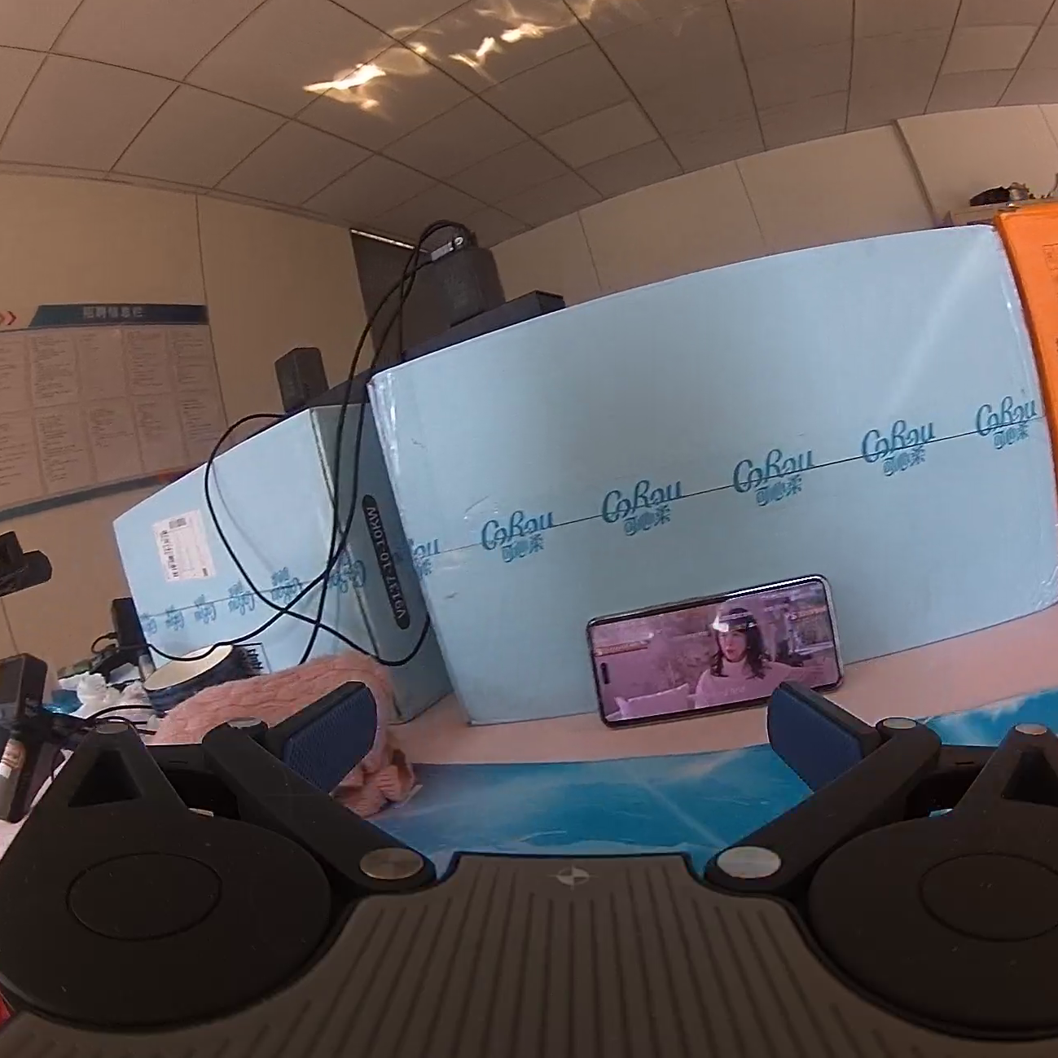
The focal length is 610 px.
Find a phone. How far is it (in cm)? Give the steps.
Position in the image: (717, 651)
Endpoints: (594, 677), (836, 629)
Size in the image = sqrt((836 - 594)^2 + (677 - 629)^2) = 247 px
Actual size ≈ 16.4 cm
Distance from the camera = focal length * actual size / size in the image = 610 * 16.4 / 247 = 40.5 cm
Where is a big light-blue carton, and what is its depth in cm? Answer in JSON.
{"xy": [840, 412], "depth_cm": 35.8}
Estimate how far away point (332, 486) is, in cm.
47.1
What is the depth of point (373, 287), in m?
3.48
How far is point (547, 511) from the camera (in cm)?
41.3
